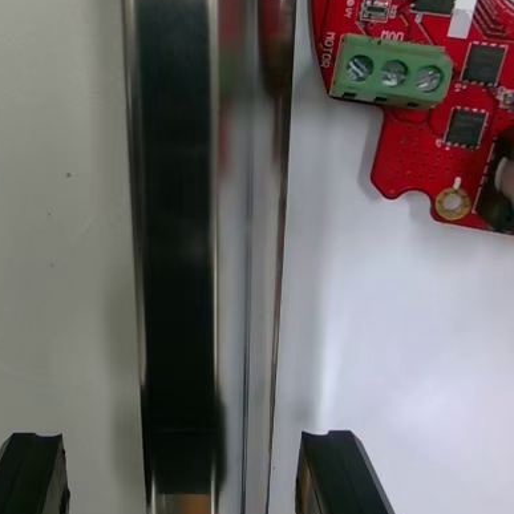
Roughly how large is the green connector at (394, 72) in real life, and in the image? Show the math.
Physical size: about 1.6 cm
Opposite edges: (336, 64), (450, 81)
Size in the image = sqrt((450 - 336)^2 + (81 - 64)^2) = 115 px
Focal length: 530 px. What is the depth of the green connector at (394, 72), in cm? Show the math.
Depth = focal length * physical size / size in the image = 530 * 1.6 / 115 = 7.4 cm
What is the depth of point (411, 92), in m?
0.075
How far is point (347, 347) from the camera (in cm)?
10.6
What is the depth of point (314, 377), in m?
0.109
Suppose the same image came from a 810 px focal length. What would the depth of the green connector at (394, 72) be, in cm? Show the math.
Depth = focal length * physical size / size in the image = 810 * 1.6 / 115 = 11.3 cm
